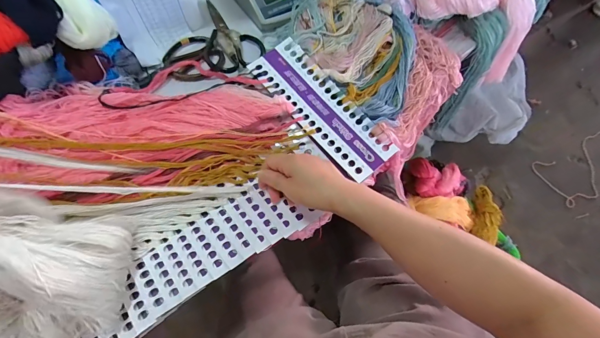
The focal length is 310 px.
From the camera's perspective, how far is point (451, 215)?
2.778 ft

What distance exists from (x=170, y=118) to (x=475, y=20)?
1.909 feet

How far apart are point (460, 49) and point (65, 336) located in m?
0.755

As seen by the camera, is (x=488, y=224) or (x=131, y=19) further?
(x=488, y=224)

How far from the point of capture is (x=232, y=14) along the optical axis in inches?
25.30

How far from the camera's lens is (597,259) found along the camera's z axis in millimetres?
1083

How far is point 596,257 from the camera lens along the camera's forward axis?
108.5 cm

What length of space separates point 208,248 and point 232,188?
0.276 ft

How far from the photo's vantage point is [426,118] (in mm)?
613

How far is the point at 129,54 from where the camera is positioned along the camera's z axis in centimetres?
54.0

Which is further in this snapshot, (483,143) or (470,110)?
(483,143)

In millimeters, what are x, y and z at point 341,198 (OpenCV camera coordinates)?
(46, 33, 344)

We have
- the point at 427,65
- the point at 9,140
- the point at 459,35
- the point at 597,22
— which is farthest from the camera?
the point at 597,22

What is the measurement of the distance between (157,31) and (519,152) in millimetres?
1313

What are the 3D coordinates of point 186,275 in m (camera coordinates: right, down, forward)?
(-0.138, 0.129, 0.377)

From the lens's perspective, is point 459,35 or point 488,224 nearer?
point 459,35

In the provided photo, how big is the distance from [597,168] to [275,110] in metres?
1.419

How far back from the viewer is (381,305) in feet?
1.687

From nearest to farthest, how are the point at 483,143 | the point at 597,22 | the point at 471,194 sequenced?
the point at 471,194 < the point at 483,143 < the point at 597,22

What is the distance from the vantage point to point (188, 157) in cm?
42.4

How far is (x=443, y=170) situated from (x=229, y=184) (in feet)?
2.397

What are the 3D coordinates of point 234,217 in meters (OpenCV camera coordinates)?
(-0.087, 0.064, 0.410)

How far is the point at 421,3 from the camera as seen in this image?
560 millimetres
